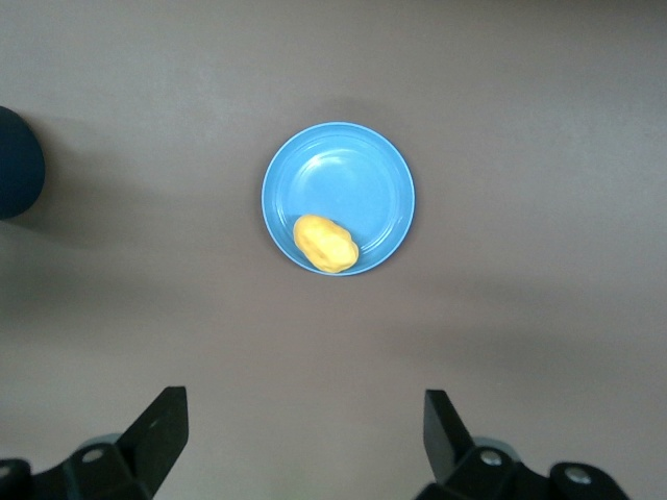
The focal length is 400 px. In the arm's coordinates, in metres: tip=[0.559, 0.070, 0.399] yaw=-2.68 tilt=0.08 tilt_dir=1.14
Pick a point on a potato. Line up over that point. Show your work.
Potato: at (325, 244)
Going straight down, the gripper lands at: (341, 253)
Error right in the image ≈ -0.021 m
Error up in the image ≈ 0.012 m
Image right, in the arm's axes = (cos(yaw), sin(yaw)) = (cos(-2.68), sin(-2.68)) = (-0.895, -0.445)
Image up, in the arm's axes = (-sin(yaw), cos(yaw)) = (0.445, -0.895)
Move = error right × image right + error up × image up = -0.021 × (-0.895, -0.445) + 0.012 × (0.445, -0.895) = (0.024, -0.001) m
Target = tip + move = (0.559, 0.070) + (0.024, -0.001) = (0.583, 0.069) m
Distance to move = √(0.024² + (-0.001)²) = 0.024 m
Already lined up (within 0.02 m)? 0.024 ≥ 0.02, so no
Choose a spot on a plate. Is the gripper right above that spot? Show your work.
Plate: at (344, 172)
Going straight down, the gripper lands at: (341, 253)
Error right in the image ≈ 0.002 m
Error up in the image ≈ 0.101 m
Image right, in the arm's axes = (cos(yaw), sin(yaw)) = (cos(-2.68), sin(-2.68)) = (-0.895, -0.445)
Image up, in the arm's axes = (-sin(yaw), cos(yaw)) = (0.445, -0.895)
Move = error right × image right + error up × image up = 0.002 × (-0.895, -0.445) + 0.101 × (0.445, -0.895) = (0.043, -0.091) m
Target = tip + move = (0.559, 0.070) + (0.043, -0.091) = (0.602, -0.021) m
Distance to move = √(0.043² + (-0.091)²) = 0.101 m
Lined up (within 0.02 m)? 0.101 ≥ 0.02, so no
